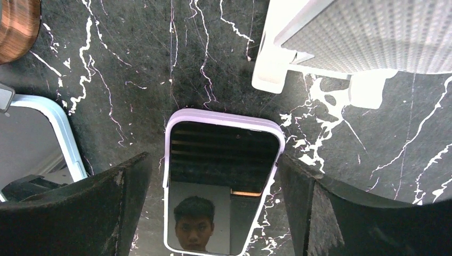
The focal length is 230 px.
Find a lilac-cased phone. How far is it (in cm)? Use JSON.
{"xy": [221, 181], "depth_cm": 16.6}
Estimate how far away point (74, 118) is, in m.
0.156
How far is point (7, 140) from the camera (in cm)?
15.5
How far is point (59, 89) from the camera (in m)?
0.145
